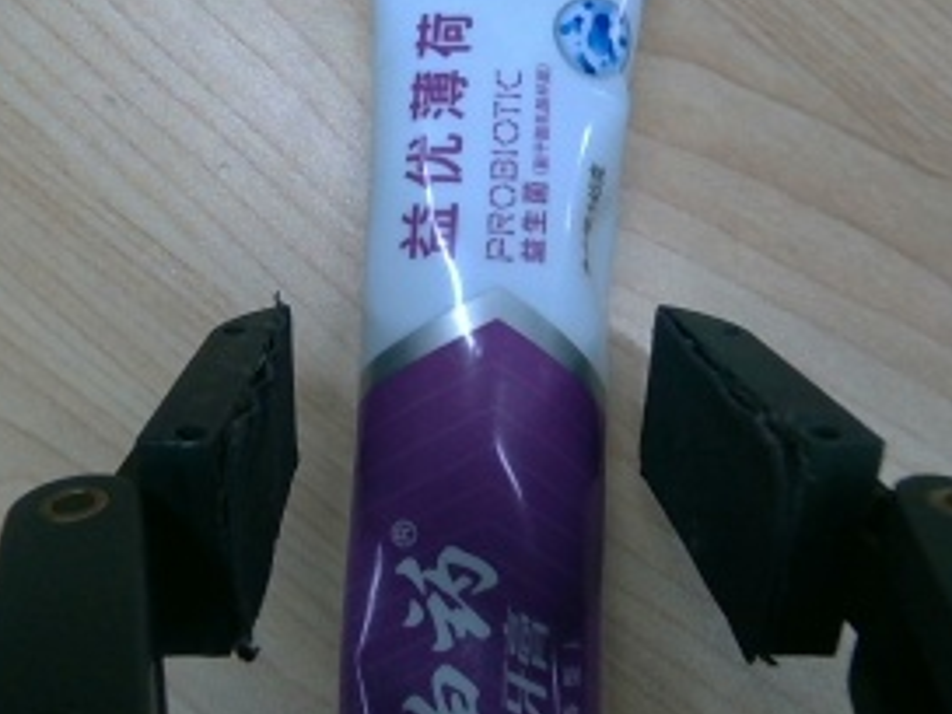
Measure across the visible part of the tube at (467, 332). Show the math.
Actual span ≈ 3.3 cm
Edge pixels: (365, 329), (603, 338)
Span in the image = √((603 - 365)² + (338 - 329)²) = 238 px
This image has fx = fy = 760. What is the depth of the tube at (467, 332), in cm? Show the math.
Depth = focal length · actual span / span in the image = 760 · 3.3 / 238 = 10.5 cm
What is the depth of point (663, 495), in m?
0.09
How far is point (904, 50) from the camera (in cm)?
12.2
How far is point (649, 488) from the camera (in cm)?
11.6
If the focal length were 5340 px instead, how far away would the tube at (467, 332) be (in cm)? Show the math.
Depth = focal length · actual span / span in the image = 5340 · 3.3 / 238 = 74.0 cm
